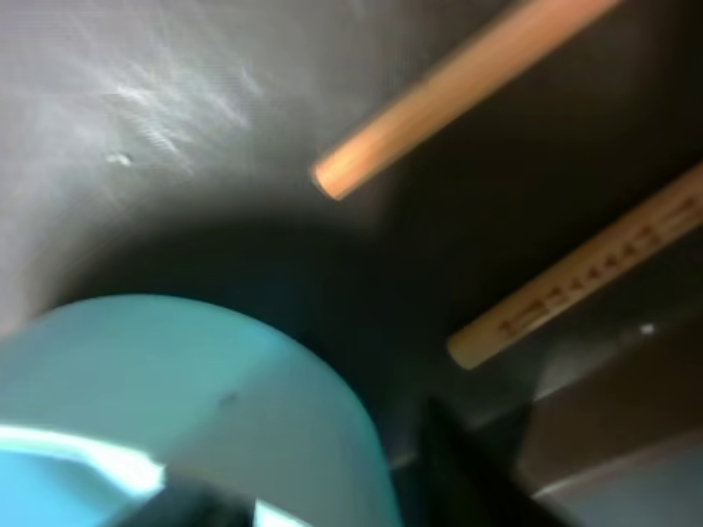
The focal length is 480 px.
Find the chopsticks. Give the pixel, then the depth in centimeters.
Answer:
(628, 241), 8.8 centimeters

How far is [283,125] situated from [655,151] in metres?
0.062

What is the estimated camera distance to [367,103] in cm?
7.9

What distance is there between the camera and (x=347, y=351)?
0.347 feet

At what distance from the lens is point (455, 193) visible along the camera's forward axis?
86 millimetres

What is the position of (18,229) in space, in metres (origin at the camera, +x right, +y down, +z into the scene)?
(-0.069, -0.007, 0.095)

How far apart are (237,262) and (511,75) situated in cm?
6.0

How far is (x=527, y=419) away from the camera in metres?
0.112

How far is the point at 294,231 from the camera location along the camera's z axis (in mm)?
92

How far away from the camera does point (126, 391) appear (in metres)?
0.068

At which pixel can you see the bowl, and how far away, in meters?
[159,383], 0.072 meters

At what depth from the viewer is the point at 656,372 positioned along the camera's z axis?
10.3 cm

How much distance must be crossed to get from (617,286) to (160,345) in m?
0.086

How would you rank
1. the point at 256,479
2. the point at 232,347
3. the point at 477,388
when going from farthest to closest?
the point at 477,388
the point at 232,347
the point at 256,479

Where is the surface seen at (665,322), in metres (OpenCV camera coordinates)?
(0.062, 0.012, 0.097)

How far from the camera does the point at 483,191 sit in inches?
3.38

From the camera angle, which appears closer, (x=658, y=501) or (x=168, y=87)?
(x=168, y=87)

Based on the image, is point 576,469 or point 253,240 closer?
point 253,240

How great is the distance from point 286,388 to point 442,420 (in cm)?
2.7
